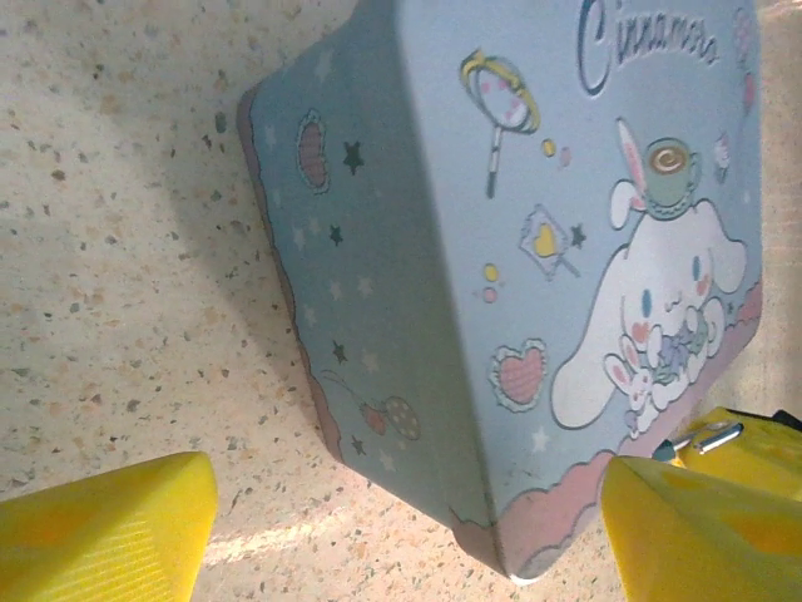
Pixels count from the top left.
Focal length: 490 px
Tell me the sideways offset of the box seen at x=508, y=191 relative to the end effector. (in centimetres) right 1.9 cm
how far ahead of the gripper tips is the box along its axis
(in centimetres) 2.6 cm
Would you say the end effector should go up or down, in its camera view, to point directly at the box? up
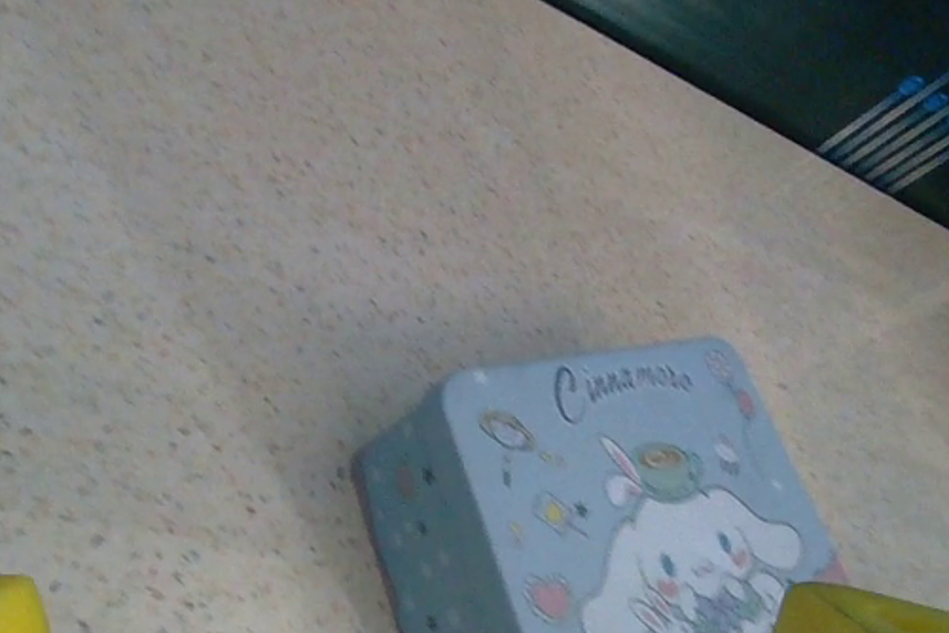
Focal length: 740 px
Tell me the sideways offset of the tin box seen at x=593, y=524 relative to the end effector. (in centimetres) right 6.3 cm
how far ahead of the gripper tips is the tin box along its axis
(in centimetres) 13.0 cm
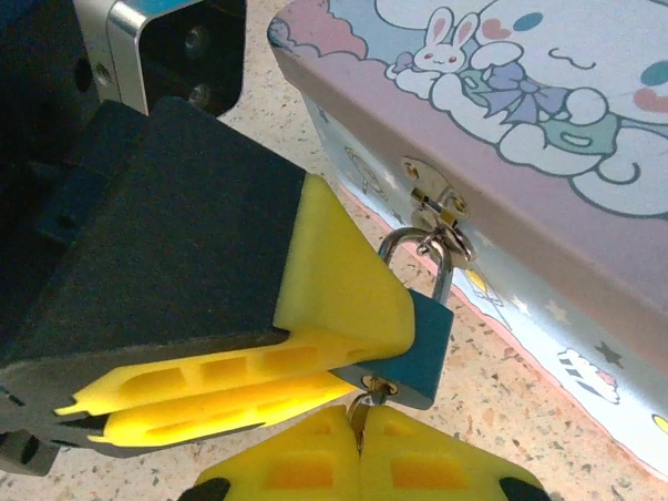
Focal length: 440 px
Tell me the sideways offset of the dark padlock relative to the end effector. (in centimetres) right 1.0 cm
how far ahead of the gripper tips is the cartoon tin box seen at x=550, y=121 along its axis
(in centimetres) 2.6 cm
